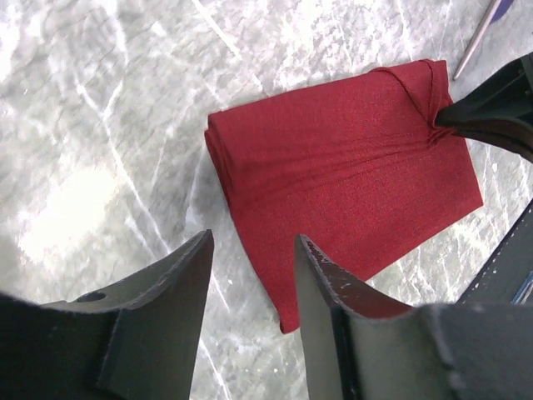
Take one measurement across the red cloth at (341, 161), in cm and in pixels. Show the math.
True size ≈ 17.6 cm
Opposite edges: (320, 85), (374, 273)
Apparent size = √((374 - 320)² + (273 - 85)²) = 196 px
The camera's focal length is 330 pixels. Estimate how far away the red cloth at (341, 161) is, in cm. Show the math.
Depth = focal length × true size / apparent size = 330 × 17.6 / 196 = 29.6 cm
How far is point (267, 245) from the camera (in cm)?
26.8
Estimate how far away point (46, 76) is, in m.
0.213
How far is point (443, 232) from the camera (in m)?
0.343
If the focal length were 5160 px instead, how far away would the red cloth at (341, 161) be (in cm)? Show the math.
Depth = focal length × true size / apparent size = 5160 × 17.6 / 196 = 463.3 cm
